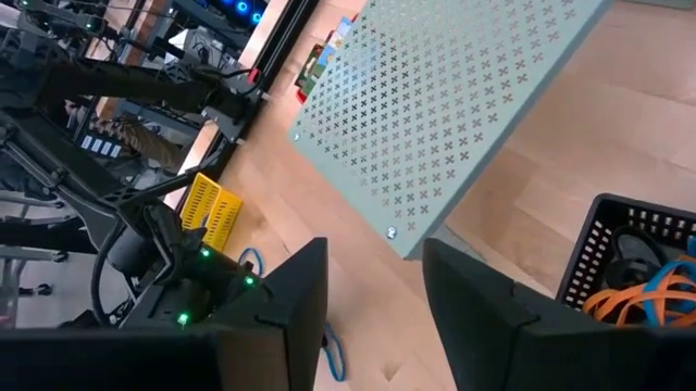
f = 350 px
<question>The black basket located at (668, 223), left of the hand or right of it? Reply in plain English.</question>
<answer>The lateral correction needed for the black basket located at (668, 223) is to the right.</answer>
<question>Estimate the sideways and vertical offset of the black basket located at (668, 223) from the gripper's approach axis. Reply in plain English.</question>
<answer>In gripper coordinates, pointing the fingers straight at the black basket located at (668, 223) calls for a shift of 21.6 cm right and 5.1 cm down.</answer>
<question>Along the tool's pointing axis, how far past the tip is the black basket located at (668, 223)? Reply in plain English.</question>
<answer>The forward distance from the fingertips along the gripper's axis to the black basket located at (668, 223) is 12.9 cm.</answer>
